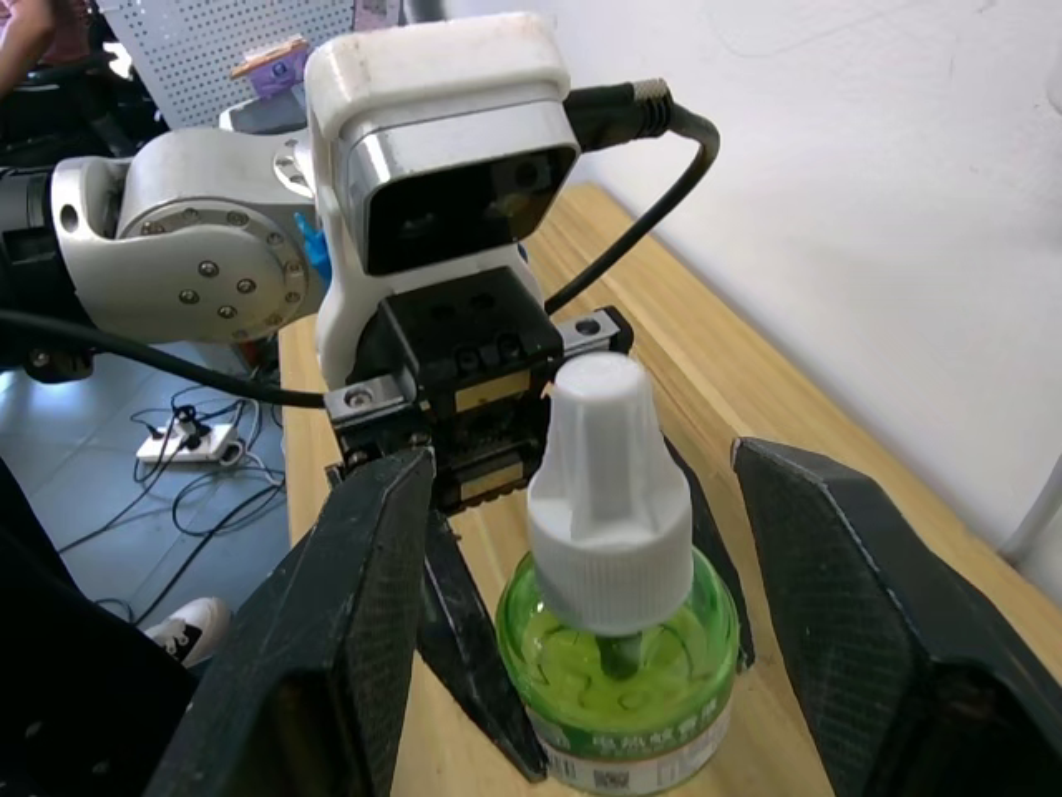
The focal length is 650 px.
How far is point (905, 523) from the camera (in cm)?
7.1
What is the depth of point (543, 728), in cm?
10.6
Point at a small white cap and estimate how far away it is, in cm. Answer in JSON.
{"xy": [609, 513], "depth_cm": 9.5}
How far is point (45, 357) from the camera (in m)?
0.204
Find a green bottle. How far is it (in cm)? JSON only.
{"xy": [618, 621], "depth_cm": 10.1}
